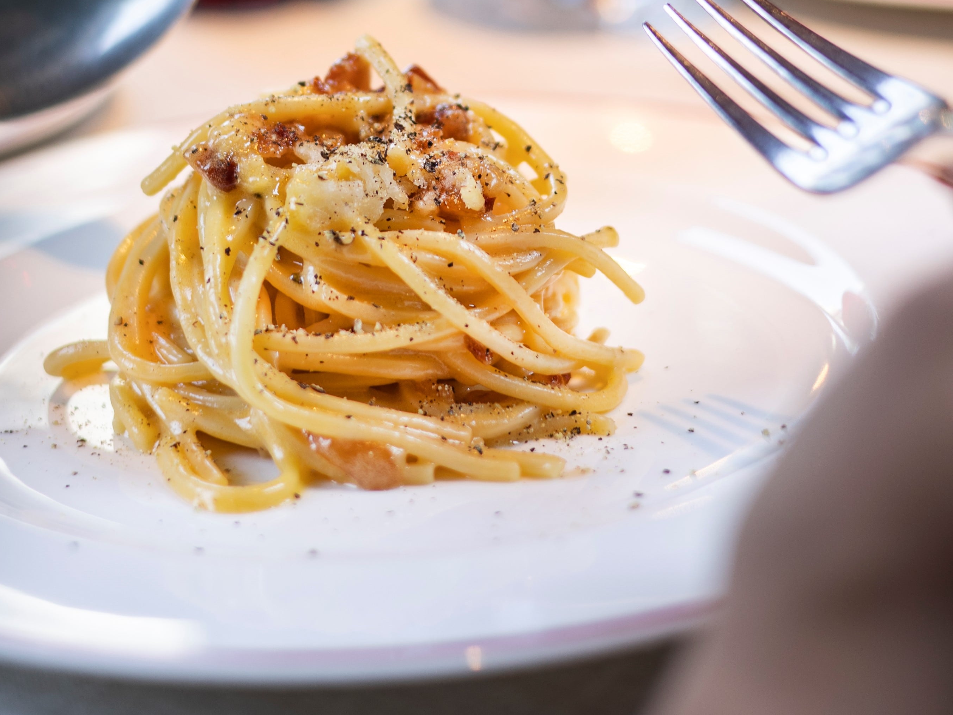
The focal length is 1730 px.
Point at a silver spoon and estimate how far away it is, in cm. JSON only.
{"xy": [31, 13], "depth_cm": 41.9}
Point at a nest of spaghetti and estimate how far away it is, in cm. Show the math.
Pixel: (358, 295)
Endpoints: (50, 356), (624, 274)
Apparent size = √((624 - 50)² + (356 - 274)²) = 580 px
True size ≈ 11.6 cm
Distance = focal length × true size / apparent size = 1730 × 11.6 / 580 = 34.6 cm
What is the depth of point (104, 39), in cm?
42.4
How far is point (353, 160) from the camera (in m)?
0.33
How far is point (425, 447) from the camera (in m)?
0.32
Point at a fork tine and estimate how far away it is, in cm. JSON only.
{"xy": [806, 36], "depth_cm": 31.7}
